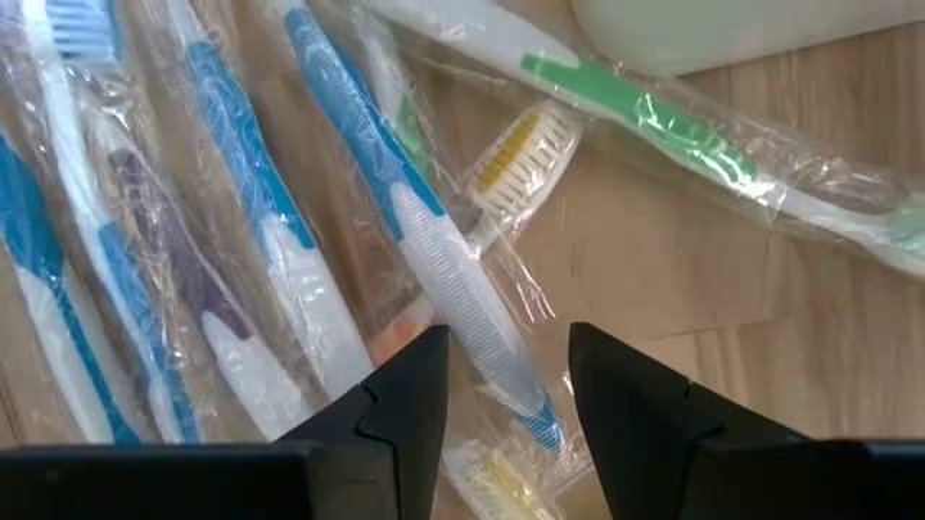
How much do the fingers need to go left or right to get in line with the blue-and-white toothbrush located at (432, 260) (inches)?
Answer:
I'd say 0.8 inches to the left.
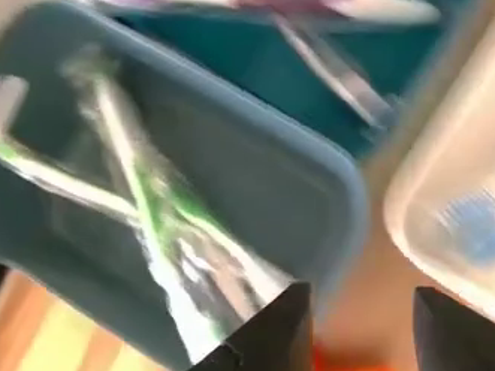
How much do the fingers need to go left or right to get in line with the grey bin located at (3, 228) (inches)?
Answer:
I'd say 6.9 inches to the left.
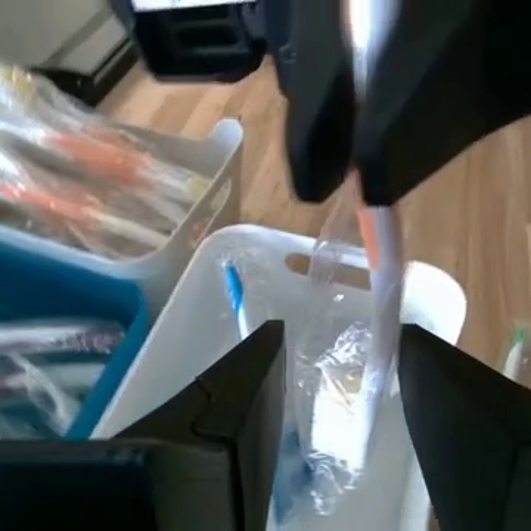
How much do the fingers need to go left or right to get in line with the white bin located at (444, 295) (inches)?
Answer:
I'd say 2.5 inches to the right.
